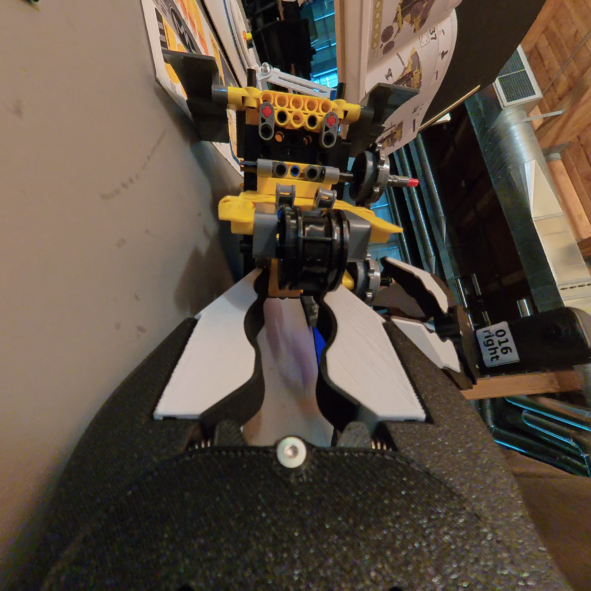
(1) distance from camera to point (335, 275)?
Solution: 9.4 centimeters
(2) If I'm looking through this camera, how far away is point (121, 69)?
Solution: 10.4 centimeters
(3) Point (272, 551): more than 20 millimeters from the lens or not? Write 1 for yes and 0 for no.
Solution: 1
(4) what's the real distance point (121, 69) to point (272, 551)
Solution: 16.5 centimeters
